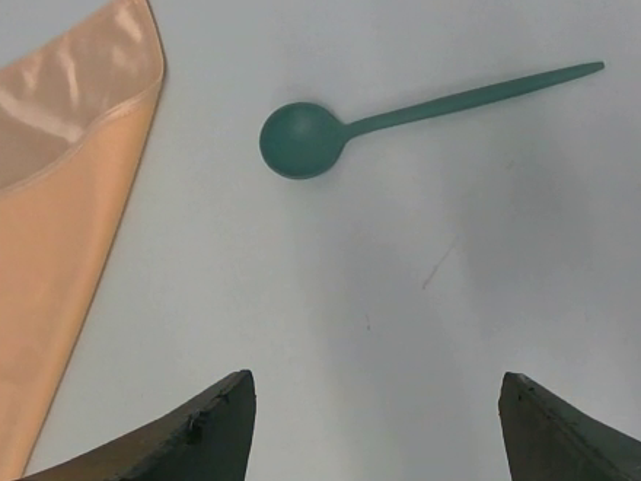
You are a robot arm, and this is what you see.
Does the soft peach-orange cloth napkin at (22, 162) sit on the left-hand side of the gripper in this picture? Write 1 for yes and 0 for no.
1

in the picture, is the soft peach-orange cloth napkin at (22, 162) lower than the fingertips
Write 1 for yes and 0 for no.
0

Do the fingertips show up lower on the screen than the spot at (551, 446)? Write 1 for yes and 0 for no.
0

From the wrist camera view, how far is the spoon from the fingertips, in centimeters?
19.9

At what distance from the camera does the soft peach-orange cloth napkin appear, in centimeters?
41.0

